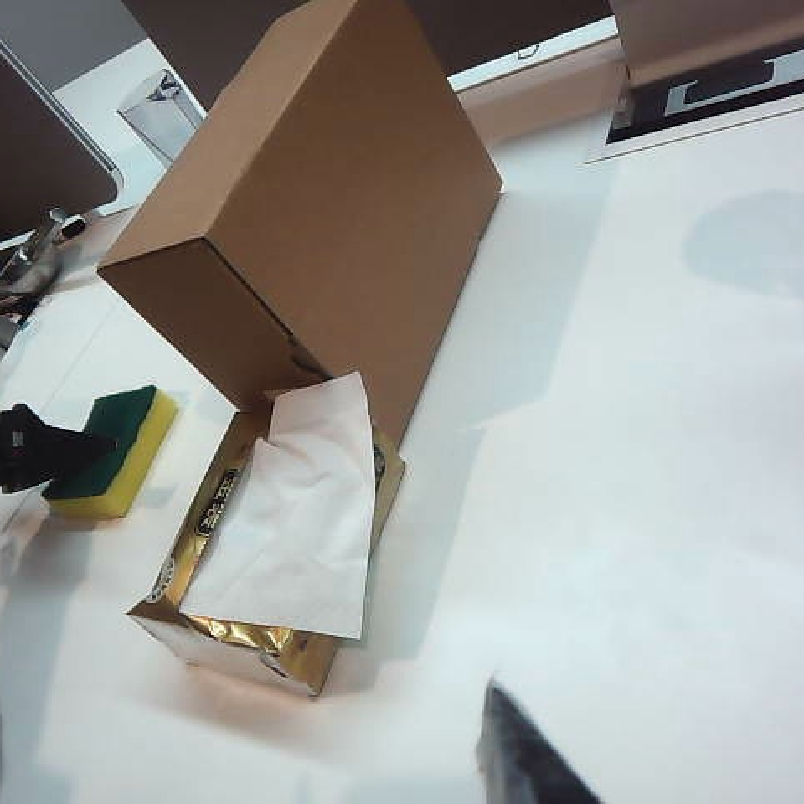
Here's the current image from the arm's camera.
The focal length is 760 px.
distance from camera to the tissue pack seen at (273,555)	35.8 centimeters.
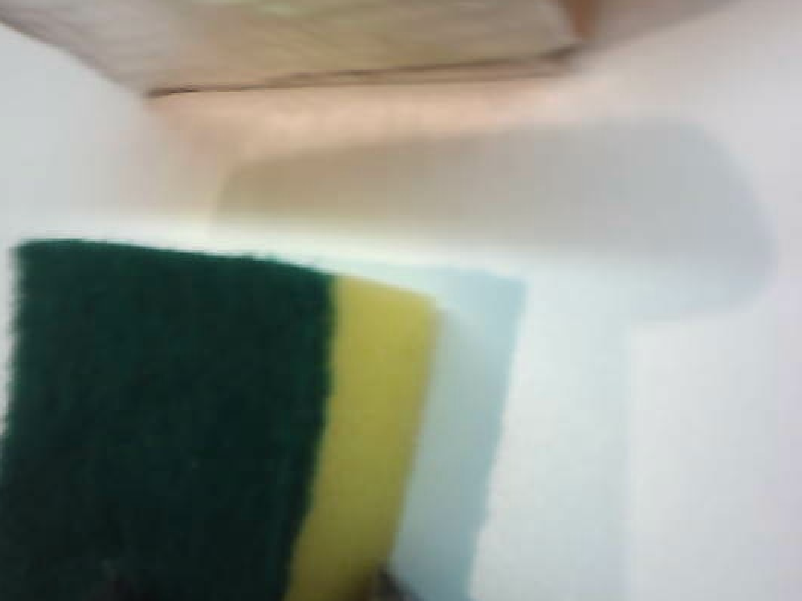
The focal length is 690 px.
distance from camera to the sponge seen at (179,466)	9.2 centimeters.
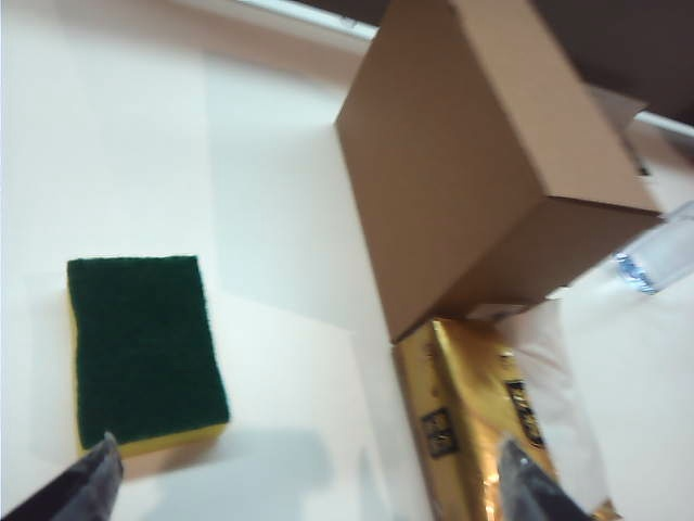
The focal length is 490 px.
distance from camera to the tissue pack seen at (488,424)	28.7 centimeters.
